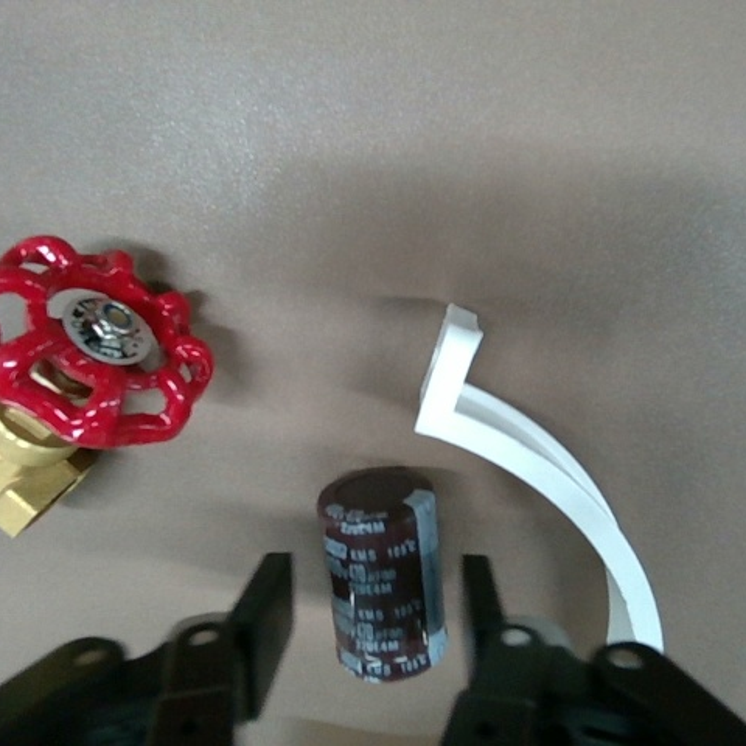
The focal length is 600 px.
Of the capacitor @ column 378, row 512 and the white curved bracket, the one closer to the gripper's fingertips is the capacitor.
